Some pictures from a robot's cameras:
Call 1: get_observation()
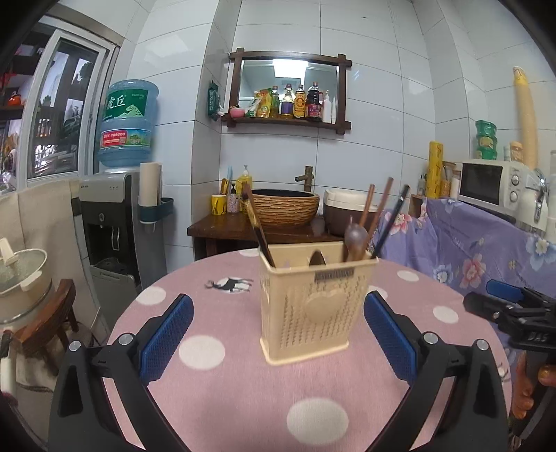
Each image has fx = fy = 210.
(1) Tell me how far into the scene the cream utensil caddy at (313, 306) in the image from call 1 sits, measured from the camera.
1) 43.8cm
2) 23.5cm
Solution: 2)
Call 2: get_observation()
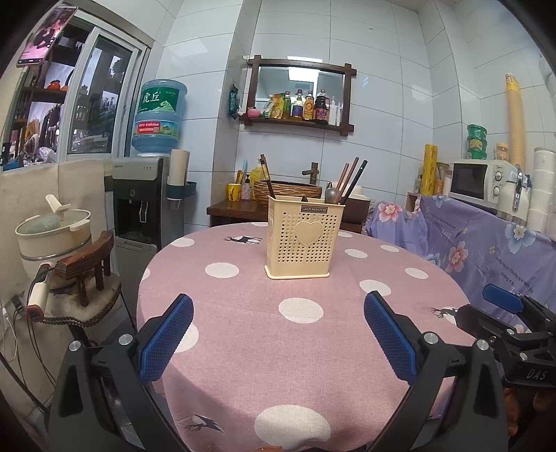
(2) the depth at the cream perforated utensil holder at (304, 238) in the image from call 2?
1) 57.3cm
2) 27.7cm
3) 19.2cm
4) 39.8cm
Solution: 4)
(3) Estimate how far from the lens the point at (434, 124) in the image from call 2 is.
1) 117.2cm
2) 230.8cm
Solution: 1)
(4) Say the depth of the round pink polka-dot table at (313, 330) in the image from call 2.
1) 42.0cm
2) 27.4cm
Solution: 2)
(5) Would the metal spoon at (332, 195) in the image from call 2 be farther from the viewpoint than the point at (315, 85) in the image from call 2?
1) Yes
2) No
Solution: 2)
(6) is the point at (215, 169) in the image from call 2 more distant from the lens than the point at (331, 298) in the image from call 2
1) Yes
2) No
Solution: 1)
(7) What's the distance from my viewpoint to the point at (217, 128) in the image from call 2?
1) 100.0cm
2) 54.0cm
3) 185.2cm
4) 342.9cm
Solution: 1)
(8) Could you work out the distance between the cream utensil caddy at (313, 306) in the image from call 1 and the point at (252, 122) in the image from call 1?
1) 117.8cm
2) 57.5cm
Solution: 1)
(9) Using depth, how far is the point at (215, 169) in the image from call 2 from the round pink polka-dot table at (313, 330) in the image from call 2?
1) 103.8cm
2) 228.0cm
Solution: 1)
